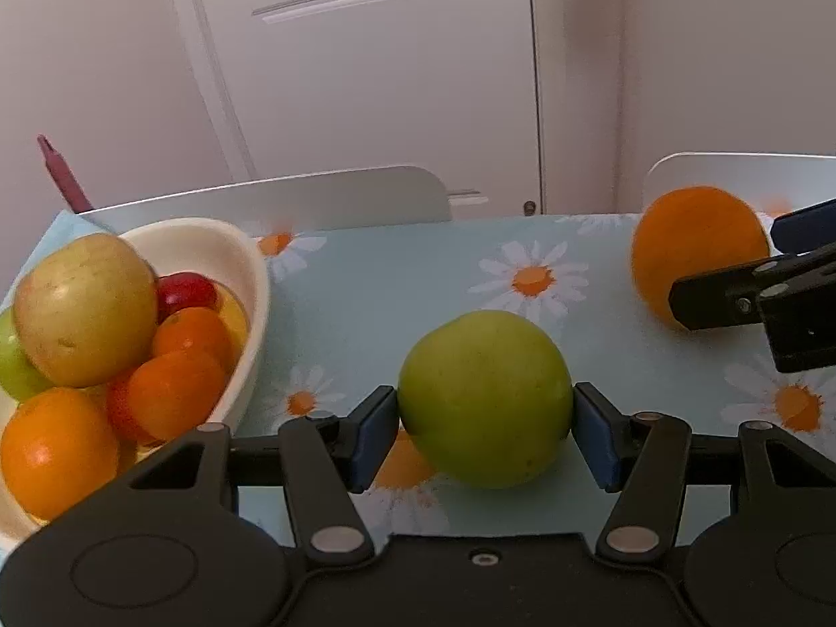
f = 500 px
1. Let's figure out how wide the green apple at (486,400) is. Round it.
2 inches, roughly.
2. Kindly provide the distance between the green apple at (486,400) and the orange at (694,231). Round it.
Estimated: 4 inches.
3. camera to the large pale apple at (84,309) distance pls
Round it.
It's roughly 6 inches from the lens.
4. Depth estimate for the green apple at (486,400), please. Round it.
It's about 5 inches away.
